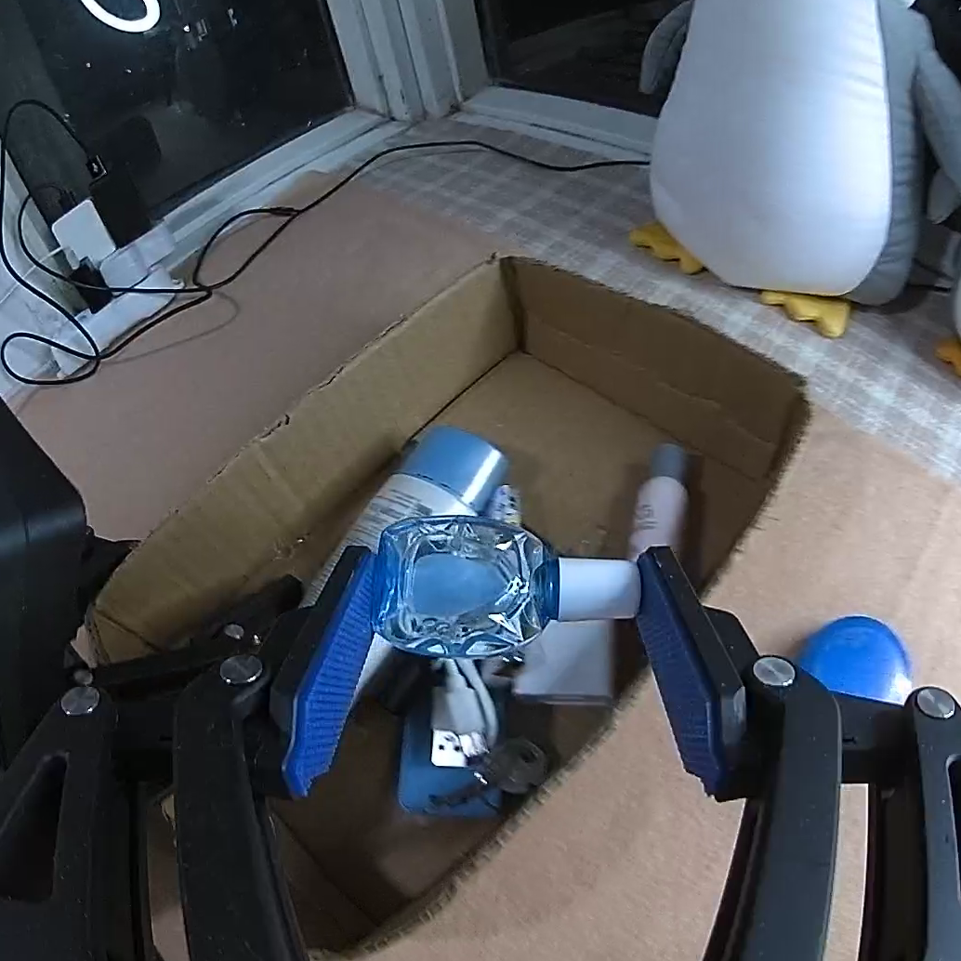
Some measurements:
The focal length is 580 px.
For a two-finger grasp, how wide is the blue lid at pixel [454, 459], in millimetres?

26 millimetres

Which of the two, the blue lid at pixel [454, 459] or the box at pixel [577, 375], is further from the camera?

The box

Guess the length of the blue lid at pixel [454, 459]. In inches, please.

1.5 inches

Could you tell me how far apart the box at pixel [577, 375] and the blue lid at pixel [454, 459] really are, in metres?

0.088 metres

